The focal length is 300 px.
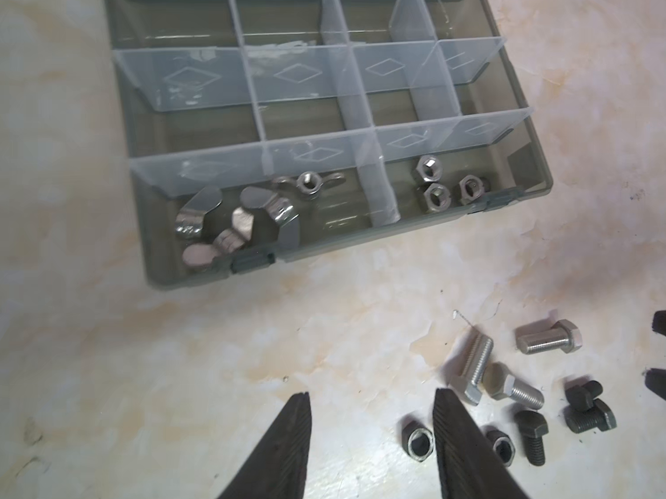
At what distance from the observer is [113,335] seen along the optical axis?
0.701 ft

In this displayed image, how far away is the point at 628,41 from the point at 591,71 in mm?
100

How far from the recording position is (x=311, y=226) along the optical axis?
0.791 ft

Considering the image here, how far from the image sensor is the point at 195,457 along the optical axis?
0.21m

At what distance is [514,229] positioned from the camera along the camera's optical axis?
26.9 centimetres

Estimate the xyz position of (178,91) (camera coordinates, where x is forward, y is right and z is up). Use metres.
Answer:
(0.222, -0.108, 0.105)

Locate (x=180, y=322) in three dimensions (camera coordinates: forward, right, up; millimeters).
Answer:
(220, -102, -46)

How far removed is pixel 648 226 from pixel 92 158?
0.53 meters

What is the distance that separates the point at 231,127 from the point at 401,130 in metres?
0.13

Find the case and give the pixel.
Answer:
(354, 242)

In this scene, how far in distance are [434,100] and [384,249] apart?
0.410ft

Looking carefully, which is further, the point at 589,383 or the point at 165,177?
the point at 589,383

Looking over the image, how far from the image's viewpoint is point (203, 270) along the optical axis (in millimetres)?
180

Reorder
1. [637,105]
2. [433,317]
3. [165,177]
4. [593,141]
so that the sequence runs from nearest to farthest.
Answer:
[165,177] < [433,317] < [593,141] < [637,105]

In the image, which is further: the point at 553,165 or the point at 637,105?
the point at 637,105

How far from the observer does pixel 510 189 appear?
0.22 meters

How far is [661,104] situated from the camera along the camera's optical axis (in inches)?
13.09

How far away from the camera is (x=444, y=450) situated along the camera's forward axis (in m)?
0.08
